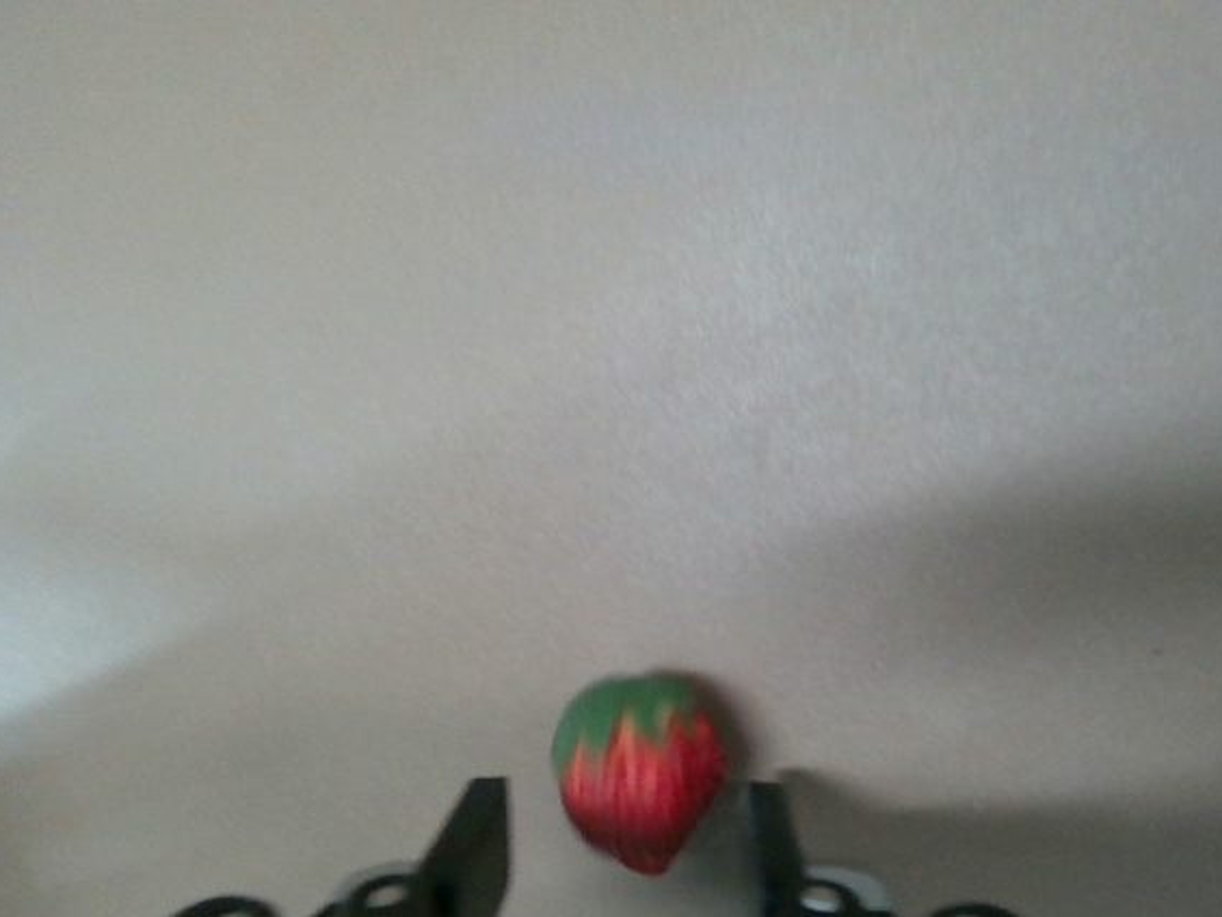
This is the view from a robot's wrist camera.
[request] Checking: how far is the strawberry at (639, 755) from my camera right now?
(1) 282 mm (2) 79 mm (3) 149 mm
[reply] 3
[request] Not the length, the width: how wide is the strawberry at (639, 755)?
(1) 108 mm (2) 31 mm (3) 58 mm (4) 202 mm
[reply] 2
